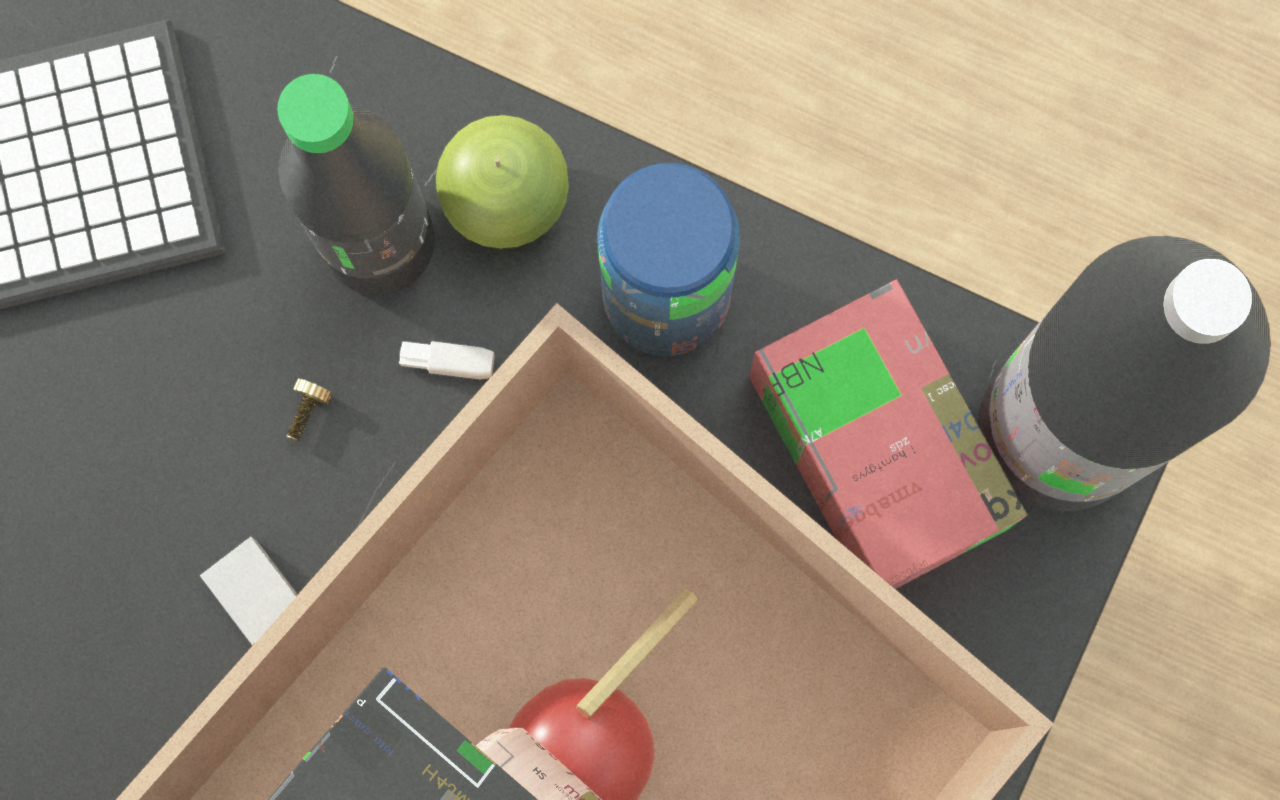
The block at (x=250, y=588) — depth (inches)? 44.1
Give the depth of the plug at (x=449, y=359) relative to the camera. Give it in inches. 45.0
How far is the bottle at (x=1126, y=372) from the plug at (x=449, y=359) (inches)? 15.3
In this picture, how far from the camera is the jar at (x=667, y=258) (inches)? 40.0
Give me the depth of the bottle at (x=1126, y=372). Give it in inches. 35.1
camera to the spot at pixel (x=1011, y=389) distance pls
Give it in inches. 41.1
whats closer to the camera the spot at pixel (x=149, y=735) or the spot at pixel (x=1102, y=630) spot at pixel (x=149, y=735)
